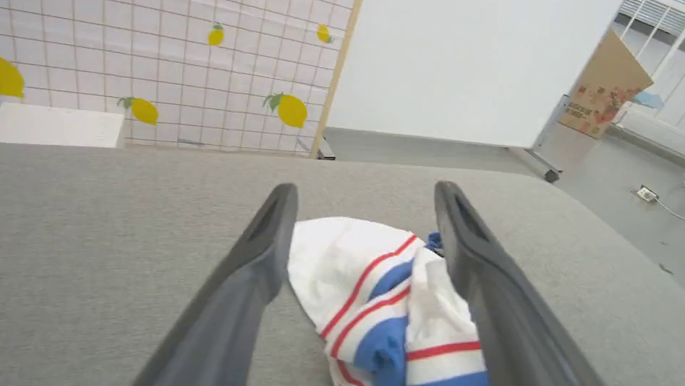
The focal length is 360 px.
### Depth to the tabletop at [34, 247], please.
Approximately 8.9 in.

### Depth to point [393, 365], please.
Approximately 7.2 in.

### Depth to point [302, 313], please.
Approximately 9.7 in.

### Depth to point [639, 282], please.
Approximately 17.0 in.

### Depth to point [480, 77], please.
Approximately 46.5 in.

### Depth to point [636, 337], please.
Approximately 13.6 in.

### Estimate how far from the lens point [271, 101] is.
Approximately 32.0 in.

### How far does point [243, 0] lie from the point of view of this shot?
Approximately 26.1 in.

